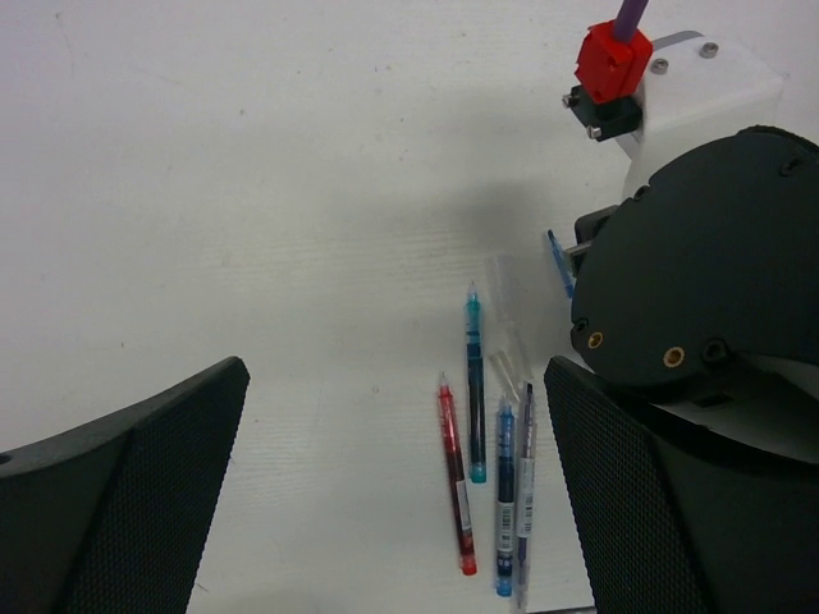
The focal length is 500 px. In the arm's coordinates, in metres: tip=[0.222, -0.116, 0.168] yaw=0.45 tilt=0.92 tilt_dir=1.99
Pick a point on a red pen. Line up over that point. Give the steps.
Red pen: pixel (444, 395)
Going straight down, the gripper lands at: (388, 371)
Error right in the image ≈ 0.035 m
Error up in the image ≈ -0.015 m
Image right, in the arm's axes = (cos(yaw), sin(yaw)) = (cos(0.45), sin(0.45)) = (0.900, 0.435)
Image up, in the arm's axes = (-sin(yaw), cos(yaw)) = (-0.435, 0.900)
Move = error right · image right + error up · image up = 0.035 · (0.900, 0.435) + (-0.015) · (-0.435, 0.900) = (0.038, 0.002) m
Goal = tip + move = (0.222, -0.116) + (0.038, 0.002) = (0.260, -0.114) m
Length of the move = √(0.038² + 0.002²) = 0.038 m
Already lined up (within 0.02 m)? 0.038 ≥ 0.02, so no
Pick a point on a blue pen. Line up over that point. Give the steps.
Blue pen: pixel (474, 306)
Going straight down, the gripper lands at: (388, 371)
Error right in the image ≈ 0.053 m
Error up in the image ≈ 0.040 m
Image right, in the arm's axes = (cos(yaw), sin(yaw)) = (cos(0.45), sin(0.45)) = (0.900, 0.435)
Image up, in the arm's axes = (-sin(yaw), cos(yaw)) = (-0.435, 0.900)
Move = error right · image right + error up · image up = 0.053 · (0.900, 0.435) + 0.040 · (-0.435, 0.900) = (0.030, 0.059) m
Goal = tip + move = (0.222, -0.116) + (0.030, 0.059) = (0.252, -0.057) m
Length of the move = √(0.030² + 0.059²) = 0.066 m
Already lined up (within 0.02 m)? 0.066 ≥ 0.02, so no
